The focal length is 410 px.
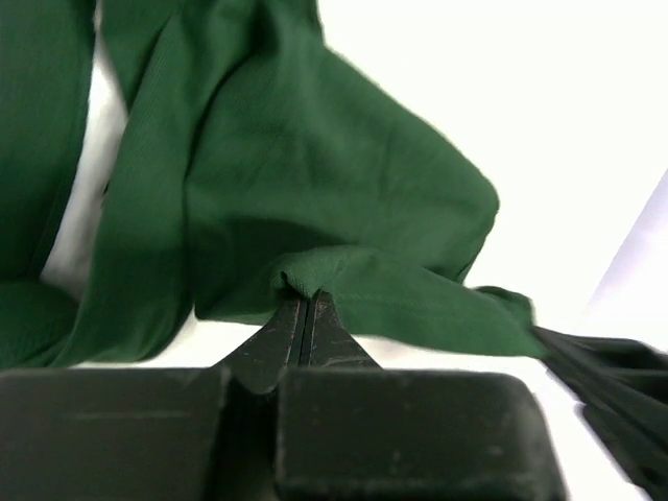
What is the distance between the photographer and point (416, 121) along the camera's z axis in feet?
0.641

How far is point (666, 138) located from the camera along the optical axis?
1.925 feet

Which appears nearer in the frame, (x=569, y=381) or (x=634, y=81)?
(x=569, y=381)

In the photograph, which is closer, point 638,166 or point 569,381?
point 569,381

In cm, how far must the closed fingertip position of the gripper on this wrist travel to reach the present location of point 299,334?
4.9

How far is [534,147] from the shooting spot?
32.9 centimetres

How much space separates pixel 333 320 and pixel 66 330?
3.43 inches

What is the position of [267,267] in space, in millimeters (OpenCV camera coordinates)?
(-25, 6, 175)

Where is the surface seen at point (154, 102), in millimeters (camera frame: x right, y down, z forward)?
(-52, -46, 124)

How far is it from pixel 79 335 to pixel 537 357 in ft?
0.667

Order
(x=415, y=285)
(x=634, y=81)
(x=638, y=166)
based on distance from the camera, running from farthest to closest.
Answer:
(x=638, y=166) → (x=634, y=81) → (x=415, y=285)

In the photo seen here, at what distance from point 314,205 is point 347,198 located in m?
0.019

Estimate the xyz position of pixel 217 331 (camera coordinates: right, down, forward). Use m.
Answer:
(-0.055, 0.039, 0.208)

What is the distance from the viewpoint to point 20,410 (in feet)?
0.107

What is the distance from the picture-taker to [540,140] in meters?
0.329

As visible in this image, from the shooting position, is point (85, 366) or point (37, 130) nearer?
point (37, 130)

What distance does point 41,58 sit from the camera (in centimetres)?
11.4

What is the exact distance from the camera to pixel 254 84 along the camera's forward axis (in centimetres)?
13.3

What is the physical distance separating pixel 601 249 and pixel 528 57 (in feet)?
1.595

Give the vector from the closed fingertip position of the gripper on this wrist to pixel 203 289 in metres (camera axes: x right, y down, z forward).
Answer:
(-0.047, -0.002, 0.023)

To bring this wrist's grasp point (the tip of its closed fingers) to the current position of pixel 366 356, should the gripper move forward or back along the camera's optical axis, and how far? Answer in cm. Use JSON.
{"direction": "back", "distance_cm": 6.1}

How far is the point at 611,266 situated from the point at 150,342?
0.871 metres

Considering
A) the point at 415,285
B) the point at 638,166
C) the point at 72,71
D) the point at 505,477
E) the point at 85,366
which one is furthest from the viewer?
the point at 638,166

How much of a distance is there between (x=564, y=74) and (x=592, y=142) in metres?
0.132

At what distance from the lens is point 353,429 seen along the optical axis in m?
0.032

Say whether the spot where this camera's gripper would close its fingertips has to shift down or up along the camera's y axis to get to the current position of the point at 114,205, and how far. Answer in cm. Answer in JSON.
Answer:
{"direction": "up", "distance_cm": 3.2}

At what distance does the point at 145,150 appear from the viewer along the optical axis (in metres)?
0.128
